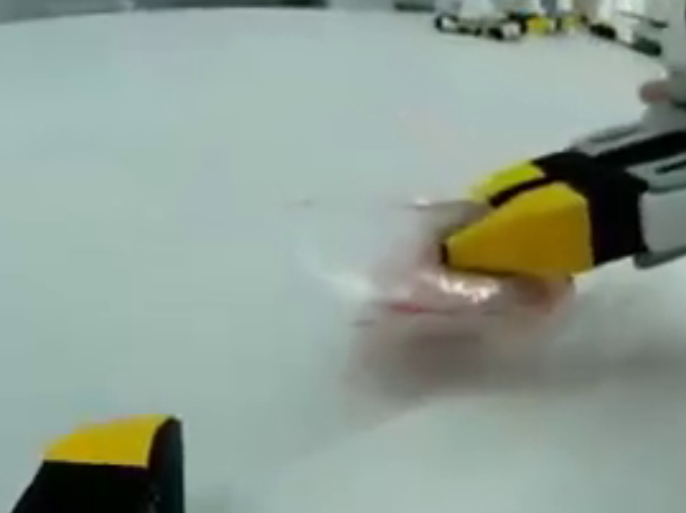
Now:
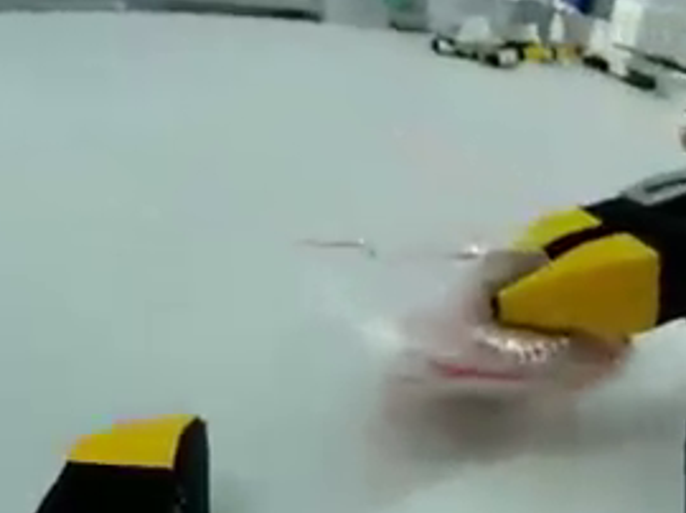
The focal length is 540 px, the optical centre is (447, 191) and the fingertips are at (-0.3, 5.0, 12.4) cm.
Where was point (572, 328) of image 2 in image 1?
[516, 270]
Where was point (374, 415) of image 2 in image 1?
[348, 360]
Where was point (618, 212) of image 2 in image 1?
[562, 163]
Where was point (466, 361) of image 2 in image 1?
[416, 301]
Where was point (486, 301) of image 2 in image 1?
[436, 248]
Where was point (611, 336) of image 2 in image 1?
[554, 276]
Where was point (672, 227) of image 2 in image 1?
[607, 175]
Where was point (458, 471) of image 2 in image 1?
[426, 407]
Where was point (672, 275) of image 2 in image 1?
[602, 219]
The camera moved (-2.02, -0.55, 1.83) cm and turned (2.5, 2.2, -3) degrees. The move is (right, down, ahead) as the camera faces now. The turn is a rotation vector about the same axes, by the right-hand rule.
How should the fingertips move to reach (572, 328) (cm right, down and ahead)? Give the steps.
Match in image 1: (516, 270)
Lens distortion: small
Corrected for the turn = (516, 270) rotated by (-2.5, -2.2, 3) degrees = (491, 297)
Disparity in x = 491 - 572 = -81 px
Pixels from centre = 491 - 447 = 44 px
Depth = (focal length · move right - pixels from centre · move ahead) / disparity = (540 · (-2.02) - 44 · 1.83) / (-81) = (-1090.8 - 80.52) / (-81) = -1171.32 / (-81) = 14.5 cm
Right of the camera ≈ 3.5 cm
Down from the camera ≈ 3.8 cm
From the fingertips = (right, down, depth) - fingertips = (3.5, 3.8, 14.5) - (-0.3, 5.0, 12.4) = (3.8, -1.2, 2.1) cm
Between the fingers? no
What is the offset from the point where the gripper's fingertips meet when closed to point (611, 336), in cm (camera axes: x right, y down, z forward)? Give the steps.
Match in image 1: (554, 276)
Lens distortion: too large to triangulate
Depth by eye ≈ 15.4 cm
Right of the camera ≈ 4.9 cm
Down from the camera ≈ 4.4 cm
From the fingertips = (right, down, depth) - fingertips = (4.9, 4.4, 15.4) - (-0.3, 5.0, 12.4) = (5.2, -0.6, 3.0) cm
Between the fingers? no
